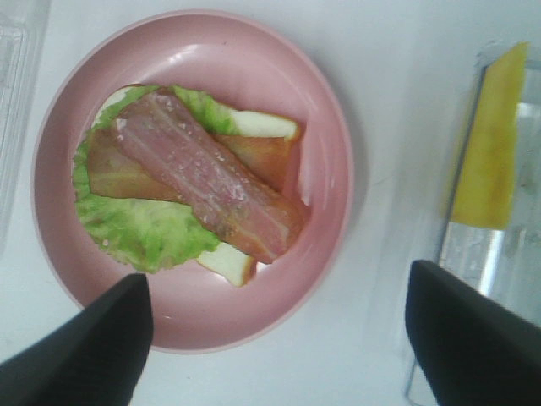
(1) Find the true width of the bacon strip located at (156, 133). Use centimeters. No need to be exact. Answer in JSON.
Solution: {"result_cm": 4}
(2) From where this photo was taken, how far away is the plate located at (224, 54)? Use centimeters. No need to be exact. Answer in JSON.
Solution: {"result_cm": 28}
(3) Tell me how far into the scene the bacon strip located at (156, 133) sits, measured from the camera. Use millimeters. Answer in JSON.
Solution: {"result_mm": 258}
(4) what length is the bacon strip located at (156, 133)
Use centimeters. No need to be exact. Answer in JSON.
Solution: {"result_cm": 13}
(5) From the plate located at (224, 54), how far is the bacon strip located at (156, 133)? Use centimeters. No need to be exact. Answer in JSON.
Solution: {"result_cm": 7}
